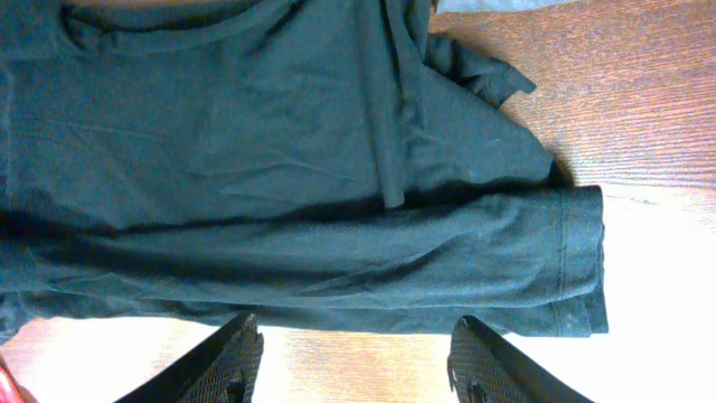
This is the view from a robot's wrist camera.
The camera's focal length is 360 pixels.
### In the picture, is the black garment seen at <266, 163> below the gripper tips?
No

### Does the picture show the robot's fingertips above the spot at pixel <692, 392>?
Yes

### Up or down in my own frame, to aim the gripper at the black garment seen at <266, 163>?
Down

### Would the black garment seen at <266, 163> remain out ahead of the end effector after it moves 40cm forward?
No

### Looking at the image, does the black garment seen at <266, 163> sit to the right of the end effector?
No

